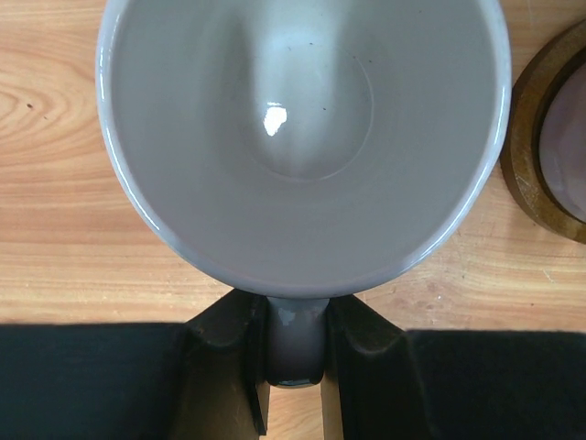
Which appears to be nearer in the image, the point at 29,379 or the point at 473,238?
the point at 29,379

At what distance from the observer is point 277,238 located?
102 mm

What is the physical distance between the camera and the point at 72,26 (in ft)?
0.564

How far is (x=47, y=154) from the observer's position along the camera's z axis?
187mm

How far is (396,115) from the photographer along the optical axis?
12.0 centimetres

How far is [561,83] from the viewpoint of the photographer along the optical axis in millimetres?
155

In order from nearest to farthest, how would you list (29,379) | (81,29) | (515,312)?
(29,379) < (81,29) < (515,312)

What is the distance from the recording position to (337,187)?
0.133m

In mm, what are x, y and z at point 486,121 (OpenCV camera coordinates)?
(44, -24, 82)

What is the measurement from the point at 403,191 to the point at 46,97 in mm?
185

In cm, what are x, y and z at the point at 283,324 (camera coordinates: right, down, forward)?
(-0.4, 2.9, 10.3)

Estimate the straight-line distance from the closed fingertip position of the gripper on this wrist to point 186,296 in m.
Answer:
0.084

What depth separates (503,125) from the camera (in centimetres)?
8.1

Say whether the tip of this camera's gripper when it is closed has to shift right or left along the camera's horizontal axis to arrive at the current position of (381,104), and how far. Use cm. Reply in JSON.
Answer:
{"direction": "right", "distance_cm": 3.1}

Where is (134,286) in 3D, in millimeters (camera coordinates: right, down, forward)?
(-93, 36, 201)

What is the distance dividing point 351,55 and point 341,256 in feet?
0.275

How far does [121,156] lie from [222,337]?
4.6 cm

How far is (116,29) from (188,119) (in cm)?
3.7

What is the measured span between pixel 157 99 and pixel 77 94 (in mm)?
116

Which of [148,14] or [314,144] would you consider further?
[314,144]

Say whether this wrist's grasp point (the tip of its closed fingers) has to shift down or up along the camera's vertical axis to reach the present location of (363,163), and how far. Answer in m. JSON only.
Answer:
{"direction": "up", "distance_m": 0.041}

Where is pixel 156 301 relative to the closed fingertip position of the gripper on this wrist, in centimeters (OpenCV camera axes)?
(-8.0, 2.6, 5.4)

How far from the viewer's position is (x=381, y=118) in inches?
5.15

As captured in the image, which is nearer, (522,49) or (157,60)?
(157,60)

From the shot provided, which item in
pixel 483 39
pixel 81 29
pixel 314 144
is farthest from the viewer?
pixel 81 29

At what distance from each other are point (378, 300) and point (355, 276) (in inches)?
4.68

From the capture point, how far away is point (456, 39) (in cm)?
8.7
